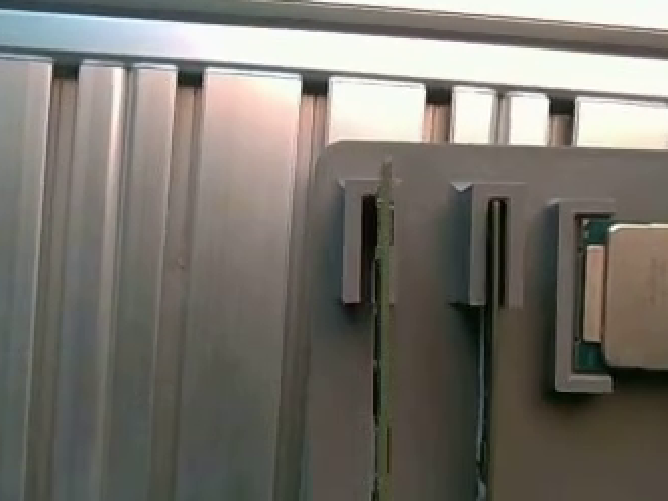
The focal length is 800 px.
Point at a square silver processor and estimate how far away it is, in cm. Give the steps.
Location: (664, 310)
Endpoints: (666, 225), (666, 368)
Size in the image = 368 - 225 = 143 px
Real size ≈ 4.2 cm
Depth = focal length · real size / size in the image = 800 · 4.2 / 143 = 23.5 cm
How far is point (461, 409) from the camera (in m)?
0.247
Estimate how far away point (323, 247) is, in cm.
25.1
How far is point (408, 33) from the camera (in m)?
0.257
